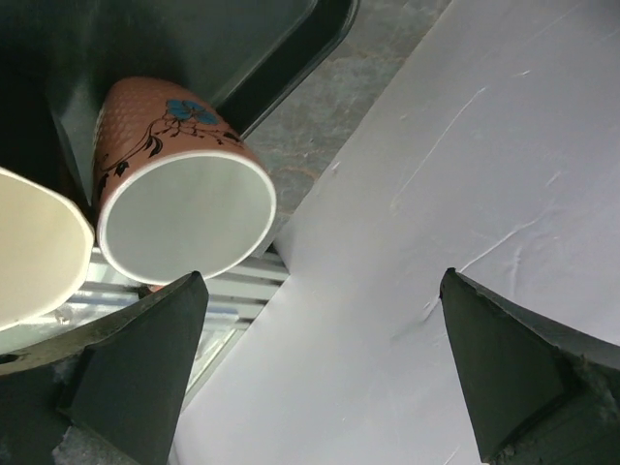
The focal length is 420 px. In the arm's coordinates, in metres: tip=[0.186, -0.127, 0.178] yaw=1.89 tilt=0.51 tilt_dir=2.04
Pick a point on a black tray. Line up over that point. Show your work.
Black tray: pixel (236, 48)
Going straight down, the gripper lands at: (243, 163)
Gap right in the image ≈ 0.033 m
Gap up in the image ≈ 0.013 m
Image right, in the arm's axes = (cos(yaw), sin(yaw)) = (cos(1.89), sin(1.89)) = (-0.314, 0.949)
Image up, in the arm's axes = (-sin(yaw), cos(yaw)) = (-0.949, -0.314)
Move = gap right × image right + gap up × image up = 0.033 × (-0.314, 0.949) + 0.013 × (-0.949, -0.314) = (-0.023, 0.027) m
Goal = tip + move = (0.186, -0.127) + (-0.023, 0.027) = (0.163, -0.100) m
Distance to move = √((-0.023)² + 0.027²) = 0.035 m
Already lined up (within 0.02 m)? 0.035 ≥ 0.02, so no
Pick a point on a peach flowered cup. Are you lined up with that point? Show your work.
Peach flowered cup: pixel (185, 191)
Going straight down, the gripper lands at: (243, 163)
Gap right in the image ≈ -0.027 m
Gap up in the image ≈ -0.027 m
Image right, in the arm's axes = (cos(yaw), sin(yaw)) = (cos(1.89), sin(1.89)) = (-0.314, 0.949)
Image up, in the arm's axes = (-sin(yaw), cos(yaw)) = (-0.949, -0.314)
Move = gap right × image right + gap up × image up = -0.027 × (-0.314, 0.949) + (-0.027) × (-0.949, -0.314) = (0.034, -0.017) m
Goal = tip + move = (0.186, -0.127) + (0.034, -0.017) = (0.220, -0.144) m
Distance to move = √(0.034² + (-0.017)²) = 0.038 m
Lined up (within 0.02 m)? 0.038 ≥ 0.02, so no
